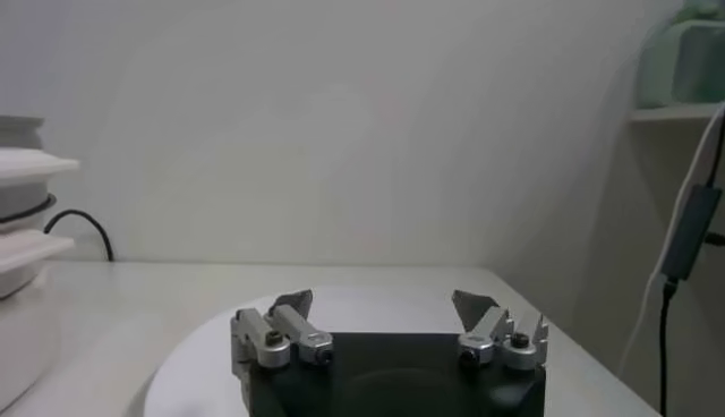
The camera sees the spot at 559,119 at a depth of 609 mm.
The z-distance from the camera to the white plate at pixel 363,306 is 478 mm.
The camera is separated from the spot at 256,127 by 572 mm.
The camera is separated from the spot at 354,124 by 582 mm.
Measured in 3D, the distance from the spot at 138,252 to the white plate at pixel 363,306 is 385 mm.
